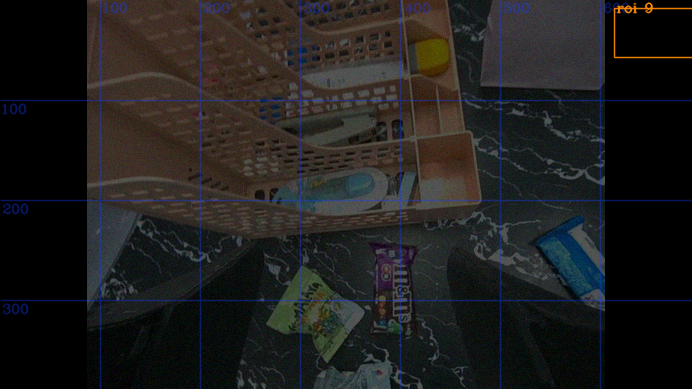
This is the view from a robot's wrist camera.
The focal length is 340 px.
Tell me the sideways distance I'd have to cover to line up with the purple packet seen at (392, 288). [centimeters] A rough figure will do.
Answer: That's 5 cm to the right.
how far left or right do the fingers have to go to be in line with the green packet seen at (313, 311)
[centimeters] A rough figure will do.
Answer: 5 cm to the left to line up with the green packet seen at (313, 311).
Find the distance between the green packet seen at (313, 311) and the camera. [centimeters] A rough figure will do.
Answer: Estimated at 44 cm.
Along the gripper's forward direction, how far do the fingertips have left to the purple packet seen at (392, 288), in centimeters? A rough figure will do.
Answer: About 11 cm along the axis.
